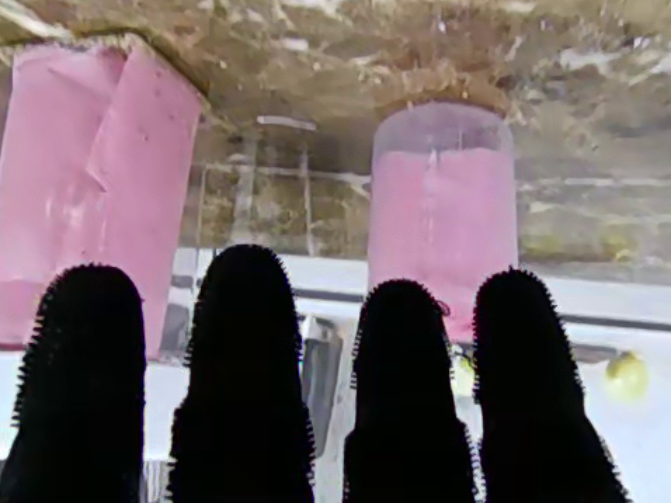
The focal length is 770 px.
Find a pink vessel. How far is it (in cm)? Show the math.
Position in the image: (445, 190)
Edge pixels: (369, 222), (515, 222)
Apparent size = 515 − 369 = 146 px
Actual size ≈ 5.7 cm
Distance from the camera = focal length × actual size / apparent size = 770 × 5.7 / 146 = 30.1 cm
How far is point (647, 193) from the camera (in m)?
0.40
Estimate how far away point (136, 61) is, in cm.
25.5
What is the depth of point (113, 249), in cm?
24.2
